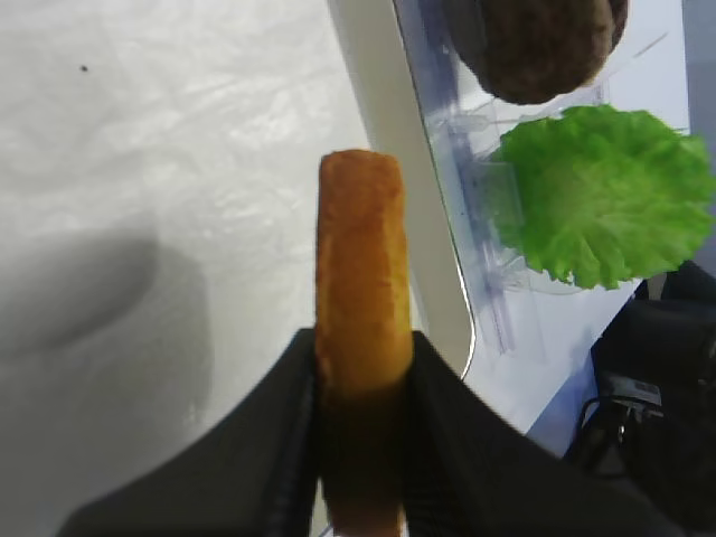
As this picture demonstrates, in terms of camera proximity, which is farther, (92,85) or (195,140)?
(195,140)

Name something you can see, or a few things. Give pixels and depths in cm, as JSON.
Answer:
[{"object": "lettuce", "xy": [599, 190], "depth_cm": 29.2}]

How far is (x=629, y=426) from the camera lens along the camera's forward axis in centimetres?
50.0

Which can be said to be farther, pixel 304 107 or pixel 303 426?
pixel 304 107

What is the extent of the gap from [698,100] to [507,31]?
46.4 centimetres

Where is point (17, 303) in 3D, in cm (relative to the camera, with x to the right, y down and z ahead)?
(-10.4, 1.9, 16.9)

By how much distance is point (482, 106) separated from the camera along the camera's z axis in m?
0.318

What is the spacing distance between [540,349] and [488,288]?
72 millimetres

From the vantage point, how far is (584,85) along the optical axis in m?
0.246

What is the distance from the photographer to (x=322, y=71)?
239mm

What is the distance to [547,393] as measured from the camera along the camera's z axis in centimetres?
41.9

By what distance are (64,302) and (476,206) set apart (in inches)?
8.77

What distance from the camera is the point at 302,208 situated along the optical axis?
0.786 ft

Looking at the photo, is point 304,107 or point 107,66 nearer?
point 107,66

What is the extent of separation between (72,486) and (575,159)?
0.862 feet

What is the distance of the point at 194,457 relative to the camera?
0.229 feet

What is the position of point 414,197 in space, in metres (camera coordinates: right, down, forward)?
(0.028, -0.023, 0.273)

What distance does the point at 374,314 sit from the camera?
96 millimetres
